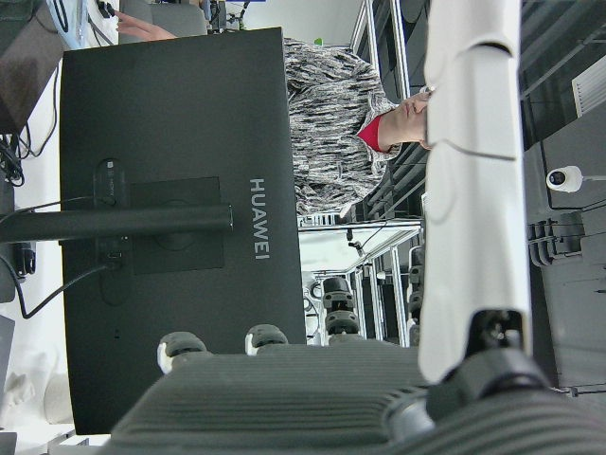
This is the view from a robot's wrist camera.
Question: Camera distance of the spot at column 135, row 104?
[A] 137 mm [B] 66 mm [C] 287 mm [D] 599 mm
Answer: D

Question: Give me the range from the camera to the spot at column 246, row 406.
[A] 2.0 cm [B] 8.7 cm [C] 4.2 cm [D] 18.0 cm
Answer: B

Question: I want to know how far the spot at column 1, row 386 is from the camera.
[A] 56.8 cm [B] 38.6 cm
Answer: A

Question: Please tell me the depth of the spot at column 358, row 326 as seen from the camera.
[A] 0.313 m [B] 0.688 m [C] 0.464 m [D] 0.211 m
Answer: D

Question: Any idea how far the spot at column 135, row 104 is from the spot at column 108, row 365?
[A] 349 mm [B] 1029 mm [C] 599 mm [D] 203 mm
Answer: A

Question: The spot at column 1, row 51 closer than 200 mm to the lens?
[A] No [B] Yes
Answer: A

